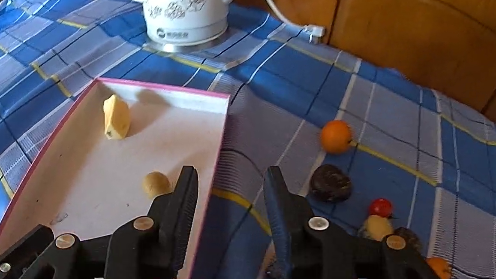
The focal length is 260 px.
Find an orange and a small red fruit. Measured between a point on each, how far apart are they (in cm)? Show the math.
Orange: at (337, 135), depth ≈ 27.6 cm
Small red fruit: at (380, 207), depth ≈ 22.2 cm
Offset in the image plane ≈ 7.7 cm
Depth offset = 27.6 − 22.2 = 5.4 cm
Distance = √(offset in the image plane² + depth offset²) = √(7.7² + 5.4²) = 9.4 cm
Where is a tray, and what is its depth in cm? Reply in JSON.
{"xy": [79, 187], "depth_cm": 23.4}
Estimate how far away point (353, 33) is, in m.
0.461
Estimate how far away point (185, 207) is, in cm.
8.9
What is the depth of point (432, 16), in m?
0.349
